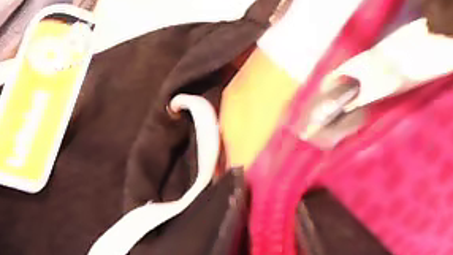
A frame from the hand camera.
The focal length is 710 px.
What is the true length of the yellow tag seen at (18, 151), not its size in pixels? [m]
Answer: The object referred to as the yellow tag seen at (18, 151) is roughly 0.102 m long.
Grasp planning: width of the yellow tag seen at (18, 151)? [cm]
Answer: To fit around the yellow tag seen at (18, 151), the fingers should spread 3.6 cm.
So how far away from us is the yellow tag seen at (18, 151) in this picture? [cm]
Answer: The yellow tag seen at (18, 151) appears at a camera distance of 36.9 cm.
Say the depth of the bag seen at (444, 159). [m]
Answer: The depth of the bag seen at (444, 159) is 0.139 m.
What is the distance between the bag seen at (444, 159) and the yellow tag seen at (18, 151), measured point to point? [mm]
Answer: Measured in 3D, the distance from the bag seen at (444, 159) to the yellow tag seen at (18, 151) is 279 mm.
